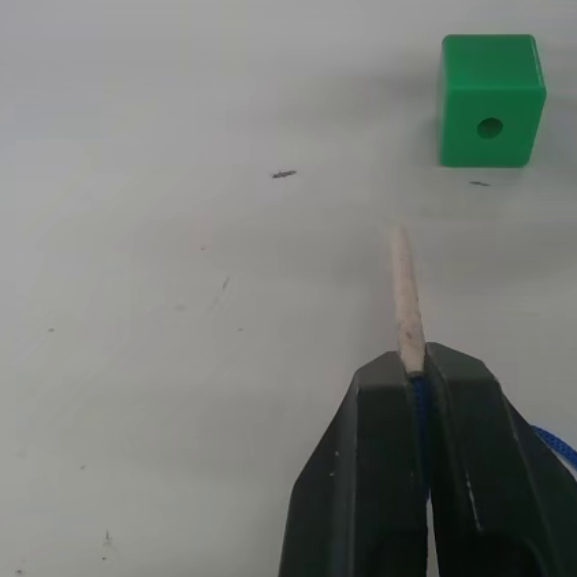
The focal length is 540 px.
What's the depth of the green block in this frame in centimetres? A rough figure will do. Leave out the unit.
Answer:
16
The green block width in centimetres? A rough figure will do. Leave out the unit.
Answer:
3
